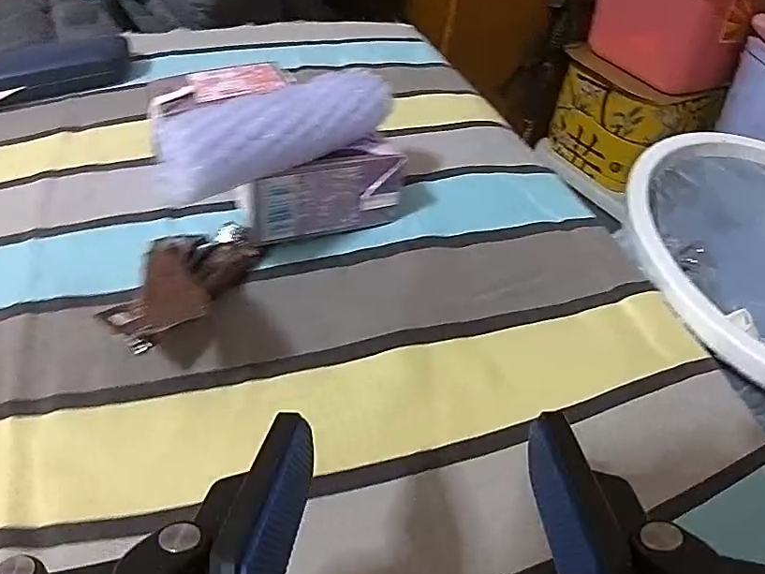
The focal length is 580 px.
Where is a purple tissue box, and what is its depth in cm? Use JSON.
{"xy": [350, 189], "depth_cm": 25.3}
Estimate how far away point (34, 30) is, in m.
0.523
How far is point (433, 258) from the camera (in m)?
0.265
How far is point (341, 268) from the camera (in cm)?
25.2
